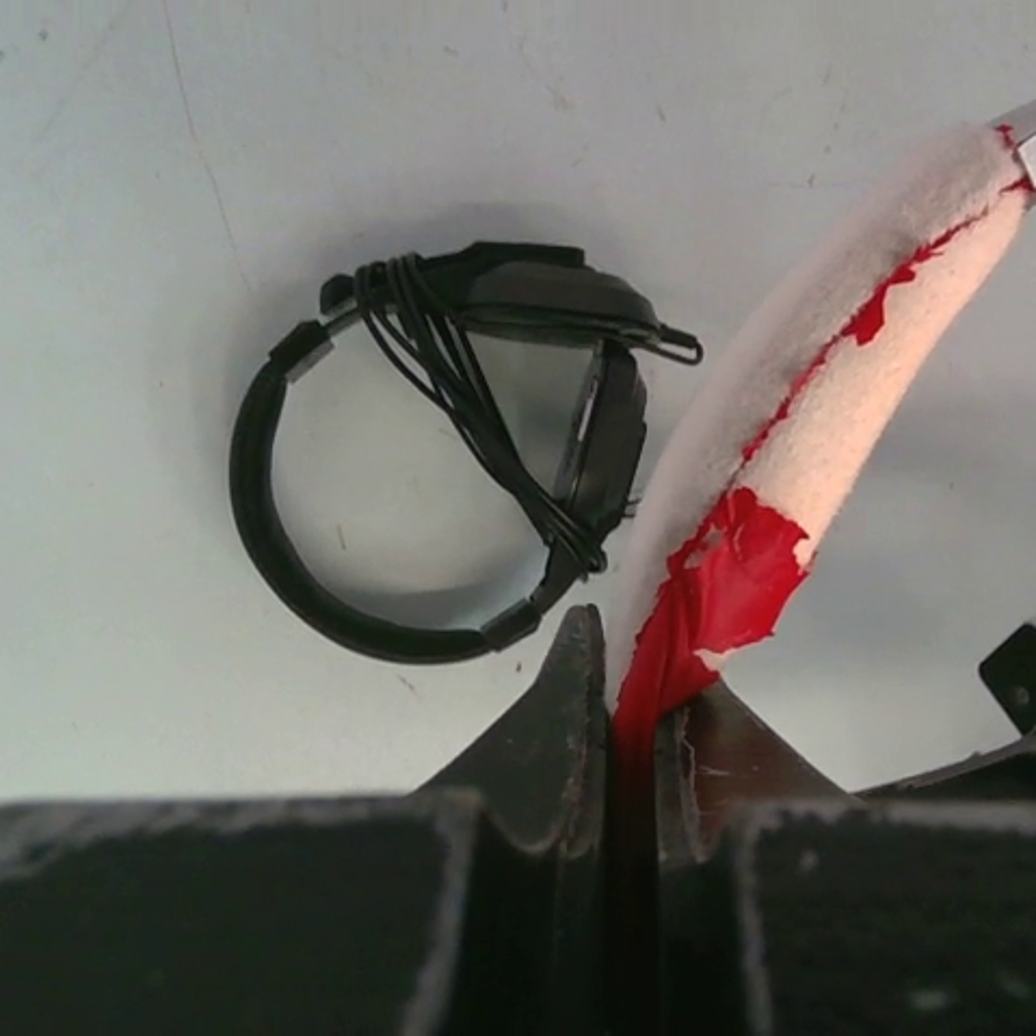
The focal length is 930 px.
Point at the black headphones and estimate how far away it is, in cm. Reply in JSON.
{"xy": [518, 290], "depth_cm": 37.5}
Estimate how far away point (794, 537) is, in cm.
9.0
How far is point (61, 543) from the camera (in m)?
0.38
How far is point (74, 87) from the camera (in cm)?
38.7
